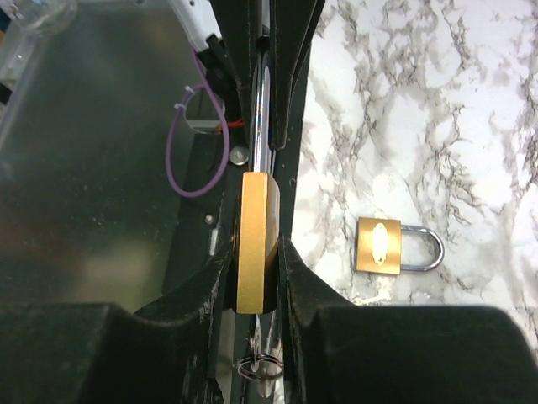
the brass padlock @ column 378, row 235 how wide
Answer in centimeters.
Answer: 6.3
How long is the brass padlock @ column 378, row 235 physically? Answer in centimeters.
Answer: 9.9
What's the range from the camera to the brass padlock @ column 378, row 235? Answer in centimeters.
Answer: 39.5
